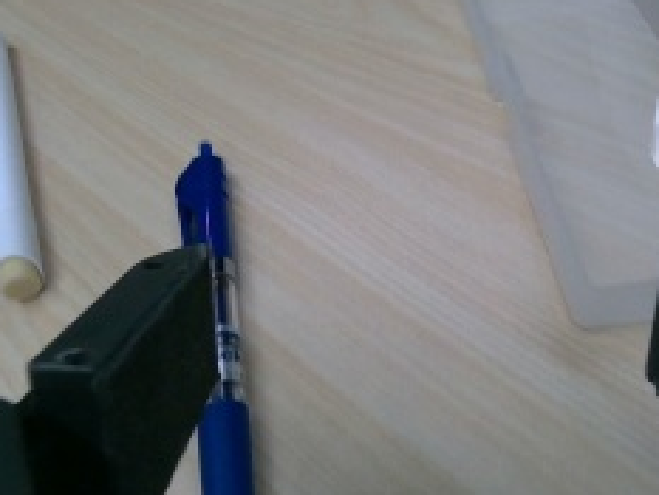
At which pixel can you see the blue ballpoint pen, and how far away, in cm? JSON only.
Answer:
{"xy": [227, 459], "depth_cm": 14.1}

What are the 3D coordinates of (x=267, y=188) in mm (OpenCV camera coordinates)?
(-20, -19, 202)

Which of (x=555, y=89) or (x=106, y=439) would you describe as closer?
(x=106, y=439)

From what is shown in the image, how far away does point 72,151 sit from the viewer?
226 millimetres

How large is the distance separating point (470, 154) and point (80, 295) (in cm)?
12.8

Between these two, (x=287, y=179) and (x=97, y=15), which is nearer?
(x=287, y=179)

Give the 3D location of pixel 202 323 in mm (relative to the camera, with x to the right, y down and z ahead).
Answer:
(-18, 11, 90)

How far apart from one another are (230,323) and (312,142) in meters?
0.076

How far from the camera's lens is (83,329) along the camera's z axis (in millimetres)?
72

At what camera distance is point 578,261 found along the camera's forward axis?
0.166m

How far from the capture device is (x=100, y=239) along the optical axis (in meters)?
0.198

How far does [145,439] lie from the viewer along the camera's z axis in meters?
0.073

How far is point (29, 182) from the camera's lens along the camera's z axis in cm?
21.9

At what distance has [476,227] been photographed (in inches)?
7.12

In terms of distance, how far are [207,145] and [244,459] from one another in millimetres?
106

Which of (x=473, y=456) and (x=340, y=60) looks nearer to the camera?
(x=473, y=456)

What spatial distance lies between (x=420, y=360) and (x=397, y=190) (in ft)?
0.196

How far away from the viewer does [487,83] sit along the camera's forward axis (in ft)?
0.722
